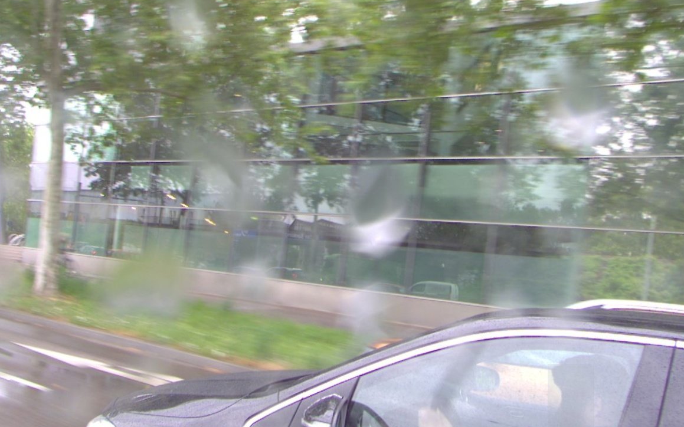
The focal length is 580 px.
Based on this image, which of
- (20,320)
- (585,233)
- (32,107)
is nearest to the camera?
(20,320)

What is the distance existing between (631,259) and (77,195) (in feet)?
81.2

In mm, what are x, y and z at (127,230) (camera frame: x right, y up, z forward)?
(-16784, -1375, 45173)

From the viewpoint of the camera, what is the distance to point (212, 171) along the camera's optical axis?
35.3 meters

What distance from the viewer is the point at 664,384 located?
5.75ft

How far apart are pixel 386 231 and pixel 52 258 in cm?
1855

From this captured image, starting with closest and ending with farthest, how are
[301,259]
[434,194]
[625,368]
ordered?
[625,368] < [434,194] < [301,259]

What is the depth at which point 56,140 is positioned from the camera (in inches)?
570

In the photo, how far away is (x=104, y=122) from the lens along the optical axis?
20046mm

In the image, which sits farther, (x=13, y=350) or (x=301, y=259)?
(x=301, y=259)

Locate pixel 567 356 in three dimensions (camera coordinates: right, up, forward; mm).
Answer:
(658, -405, 1693)

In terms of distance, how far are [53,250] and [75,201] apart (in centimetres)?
1570

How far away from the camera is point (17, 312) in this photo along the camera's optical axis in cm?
1180

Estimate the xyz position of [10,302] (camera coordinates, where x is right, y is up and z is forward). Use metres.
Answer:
(-7.50, -1.93, 12.79)

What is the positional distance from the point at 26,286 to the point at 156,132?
6054mm

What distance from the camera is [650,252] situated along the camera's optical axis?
52.3 feet

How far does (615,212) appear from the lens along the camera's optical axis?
652 inches

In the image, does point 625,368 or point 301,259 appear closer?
point 625,368

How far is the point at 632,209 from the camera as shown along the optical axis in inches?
644

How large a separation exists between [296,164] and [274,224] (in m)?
5.34

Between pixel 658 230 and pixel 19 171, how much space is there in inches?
2586

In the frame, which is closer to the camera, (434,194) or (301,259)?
(434,194)

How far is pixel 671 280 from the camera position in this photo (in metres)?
15.6
